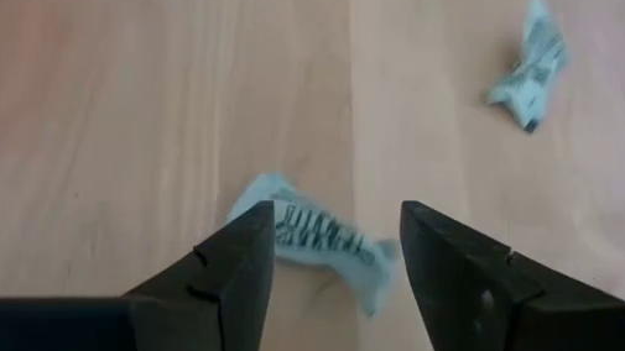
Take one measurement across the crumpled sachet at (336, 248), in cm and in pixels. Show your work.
Real size ≈ 5.4 cm
Opposite edges: (244, 190), (389, 282)
Apparent size = √((389 − 244)² + (282 − 190)²) = 172 px
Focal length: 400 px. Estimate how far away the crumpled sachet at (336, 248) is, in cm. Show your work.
Depth = focal length × real size ÷ apparent size = 400 × 5.4 ÷ 172 = 12.6 cm
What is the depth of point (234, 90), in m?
0.150
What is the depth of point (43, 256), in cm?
11.6
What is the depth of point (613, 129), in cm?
18.6
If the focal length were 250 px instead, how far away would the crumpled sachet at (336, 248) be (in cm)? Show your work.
Depth = focal length × real size ÷ apparent size = 250 × 5.4 ÷ 172 = 7.8 cm
